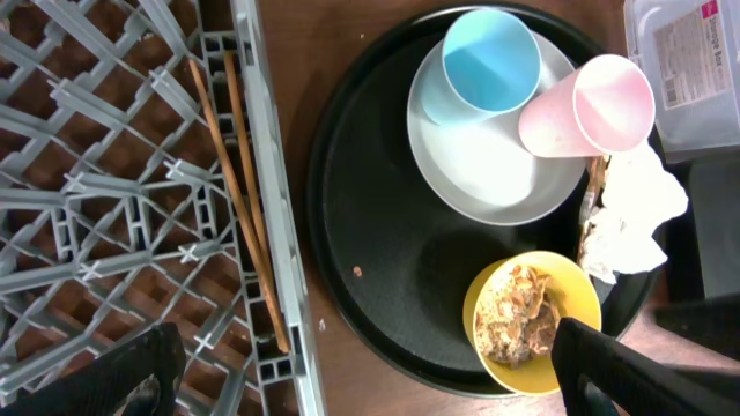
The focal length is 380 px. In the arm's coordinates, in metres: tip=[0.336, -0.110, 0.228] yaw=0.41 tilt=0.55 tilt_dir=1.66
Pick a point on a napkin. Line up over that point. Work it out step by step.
Napkin: at (631, 214)
Spot straight below the gripper: (319, 264)
Error right in the image ≈ 0.271 m
Error up in the image ≈ 0.045 m
Image right, in the arm's axes = (cos(yaw), sin(yaw)) = (cos(0.41), sin(0.41)) = (0.917, 0.399)
Image up, in the arm's axes = (-sin(yaw), cos(yaw)) = (-0.399, 0.917)
Move = error right × image right + error up × image up = 0.271 × (0.917, 0.399) + 0.045 × (-0.399, 0.917) = (0.231, 0.149) m
New position = tip + move = (0.336, -0.110) + (0.231, 0.149) = (0.567, 0.039) m
Distance to move = √(0.231² + 0.149²) = 0.275 m
Lined up before the move (within 0.02 m)? 0.275 ≥ 0.02, so no
